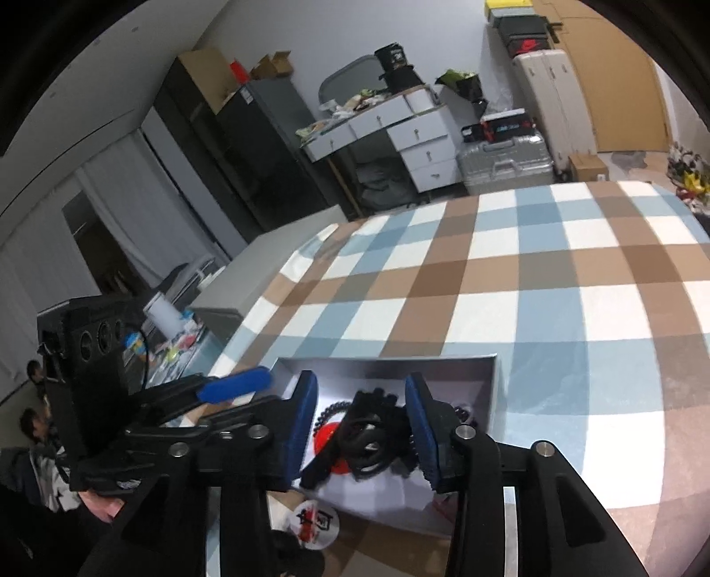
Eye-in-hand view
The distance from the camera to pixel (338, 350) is 30.3 cm.
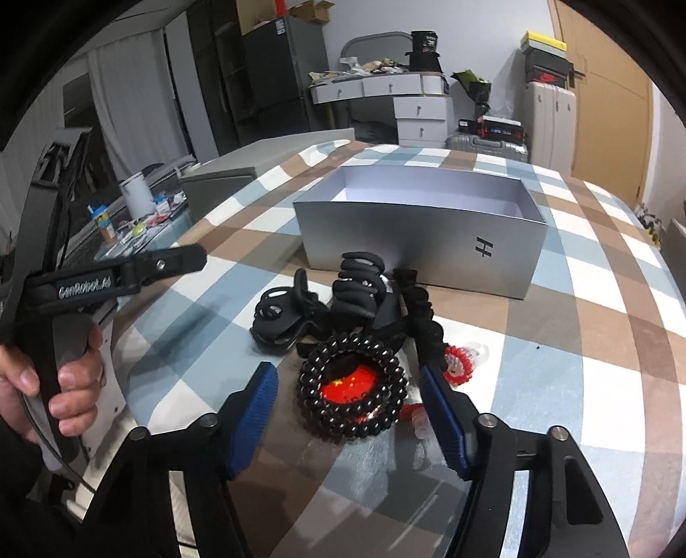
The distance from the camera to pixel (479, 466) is 5.4 cm.
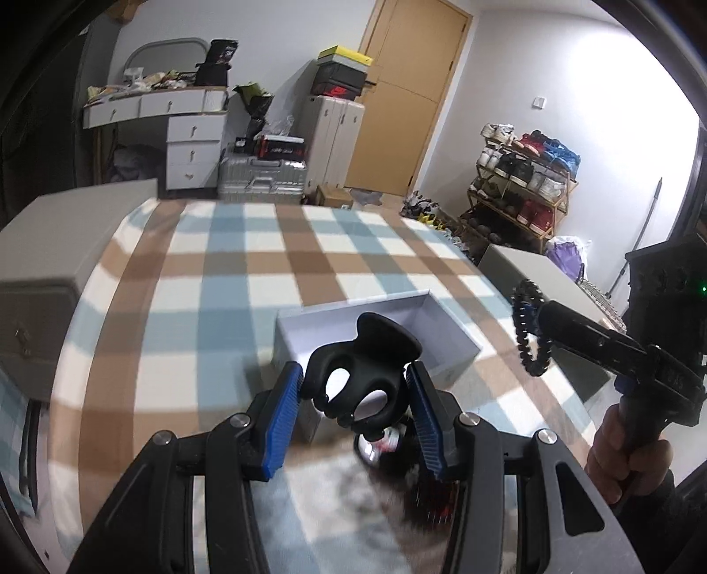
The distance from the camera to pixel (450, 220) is 202.6 cm.
